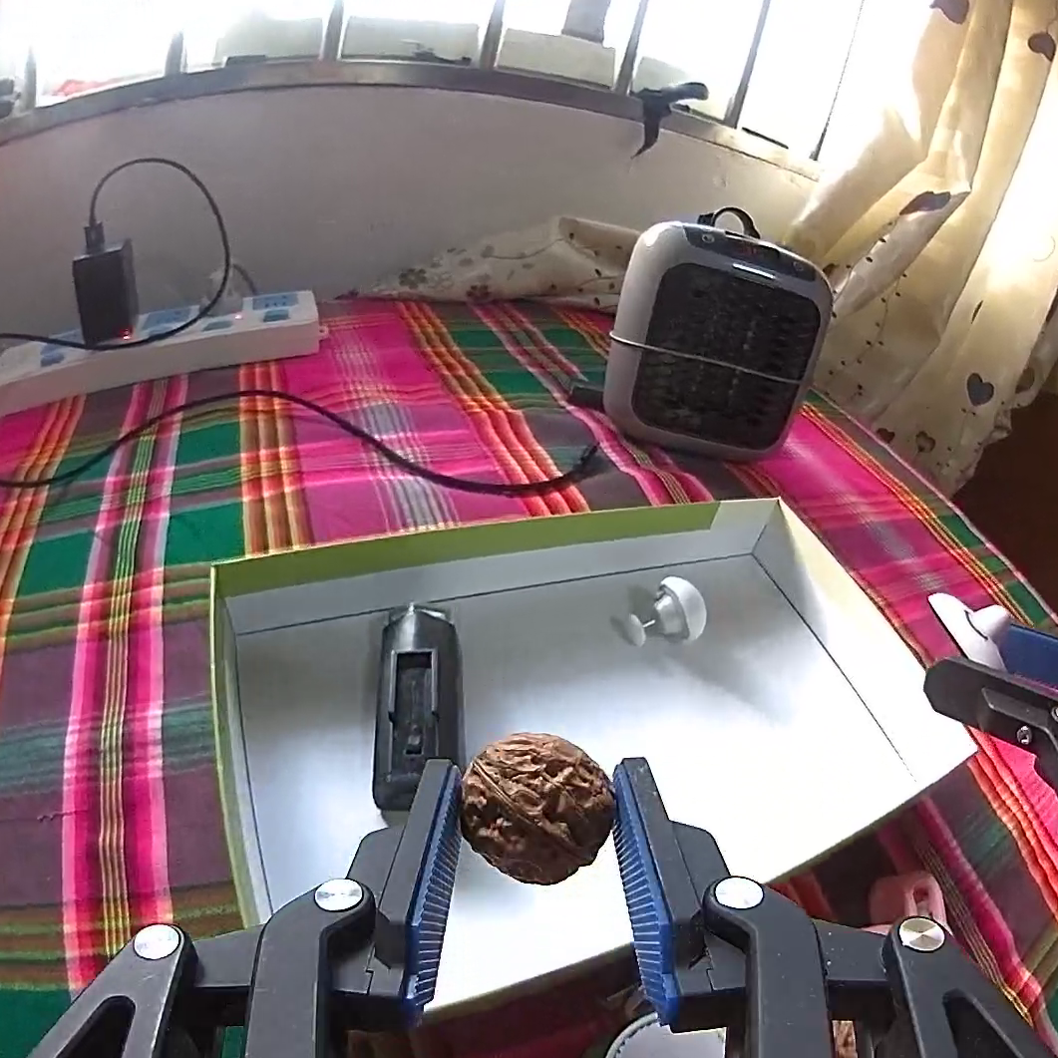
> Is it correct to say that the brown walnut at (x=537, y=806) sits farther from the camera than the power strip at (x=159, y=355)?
no
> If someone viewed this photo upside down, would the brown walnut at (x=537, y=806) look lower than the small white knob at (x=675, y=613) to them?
no
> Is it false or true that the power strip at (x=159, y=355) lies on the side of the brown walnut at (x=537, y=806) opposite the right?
true
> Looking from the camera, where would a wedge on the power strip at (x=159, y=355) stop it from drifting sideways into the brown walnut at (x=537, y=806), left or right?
right
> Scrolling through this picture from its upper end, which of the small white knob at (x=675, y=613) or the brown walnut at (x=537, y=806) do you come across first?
the small white knob
